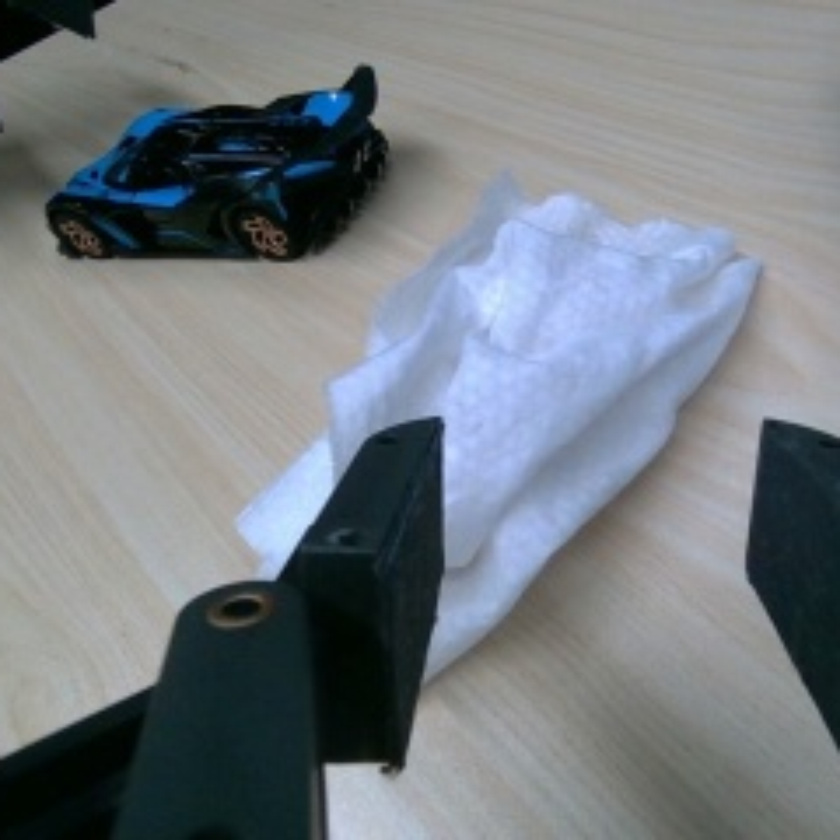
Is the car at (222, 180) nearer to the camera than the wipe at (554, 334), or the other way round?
The wipe.
